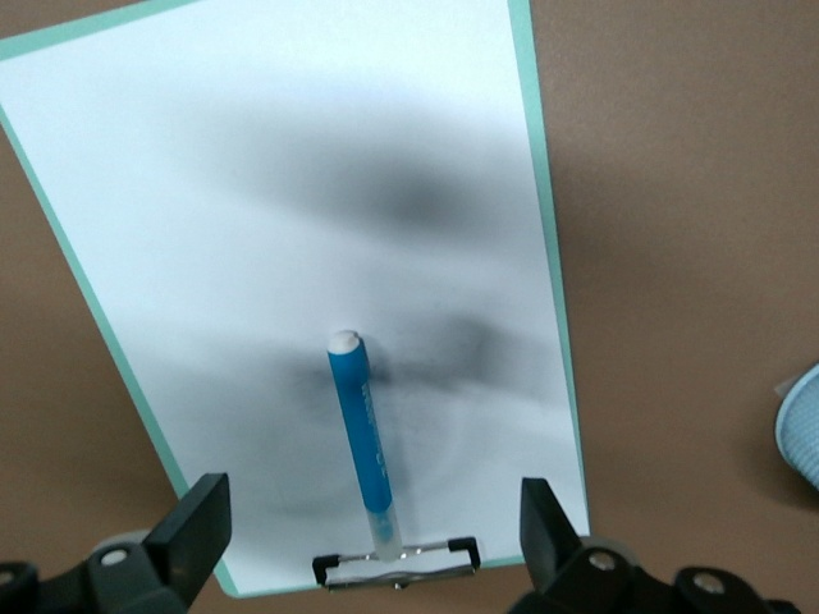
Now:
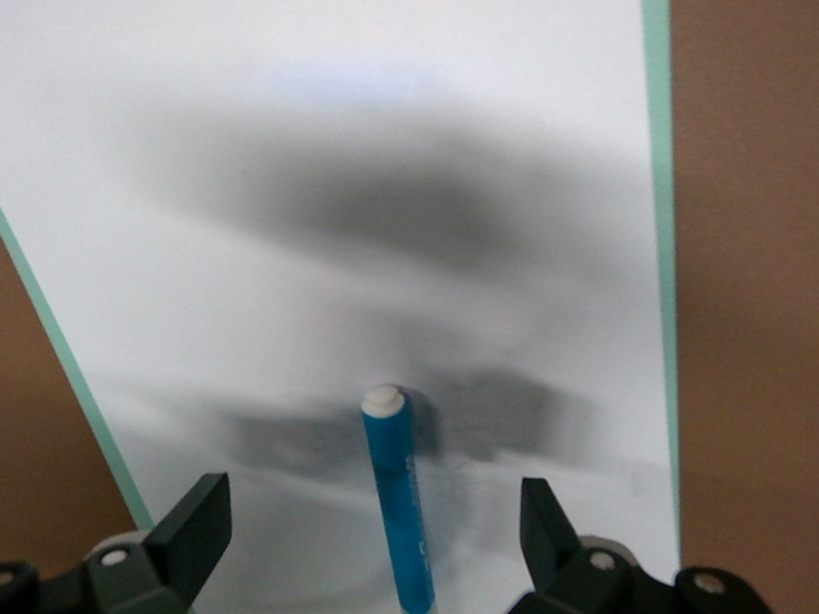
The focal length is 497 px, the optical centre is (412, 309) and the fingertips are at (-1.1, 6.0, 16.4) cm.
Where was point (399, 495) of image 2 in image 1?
[358, 415]
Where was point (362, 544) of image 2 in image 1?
[332, 458]
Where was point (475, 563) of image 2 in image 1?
[423, 473]
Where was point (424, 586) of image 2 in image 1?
[382, 489]
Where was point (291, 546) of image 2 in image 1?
[277, 462]
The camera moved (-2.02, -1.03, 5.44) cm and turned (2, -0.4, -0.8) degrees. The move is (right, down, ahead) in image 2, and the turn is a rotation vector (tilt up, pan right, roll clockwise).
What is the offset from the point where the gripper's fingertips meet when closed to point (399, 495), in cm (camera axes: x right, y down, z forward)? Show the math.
In image 1: (358, 415)
Lens distortion: small
Corrected for the turn = (358, 415) rotated by (-2, 0.4, 0.8) degrees = (359, 432)
Disparity in y = 432 - 495 = -63 px
Pixels from centre = 432 - 309 = 123 px
Depth = (focal length * move down - pixels from centre * move ahead) / disparity = (497 * (-1.03) - 123 * 5.44) / (-63) = (-511.91 - 669.12) / (-63) = -1181.03 / (-63) = 18.7 cm
Right of the camera = (x - centre x) * depth / focal length = (399 - 412) * 18.7 / 497 = -0.5 cm
Down from the camera = (y - centre y) * depth / focal length = (495 - 309) * 18.7 / 497 = 7.0 cm
From the fingertips = (right, down, depth) - fingertips = (-0.5, 7.0, 18.7) - (-1.1, 6.0, 16.4) = (0.6, 1.0, 2.3) cm
Would the fingertips close on that exact spot? no
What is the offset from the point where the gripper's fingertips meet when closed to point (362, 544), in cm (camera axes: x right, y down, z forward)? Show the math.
In image 1: (332, 458)
Lens distortion: small
Corrected for the turn = (332, 458) rotated by (-2, 0.4, 0.8) degrees = (332, 476)
Disparity in y = 476 - 544 = -68 px
Pixels from centre = 476 - 309 = 167 px
Depth = (focal length * move down - pixels from centre * move ahead) / disparity = (497 * (-1.03) - 167 * 5.44) / (-68) = (-511.91 - 908.48) / (-68) = -1420.39 / (-68) = 20.9 cm
Right of the camera = (x - centre x) * depth / focal length = (362 - 412) * 20.9 / 497 = -2.1 cm
Down from the camera = (y - centre y) * depth / focal length = (544 - 309) * 20.9 / 497 = 9.9 cm
From the fingertips = (right, down, depth) - fingertips = (-2.1, 9.9, 20.9) - (-1.1, 6.0, 16.4) = (-1.0, 3.9, 4.5) cm
Would the fingertips close on that exact spot? no
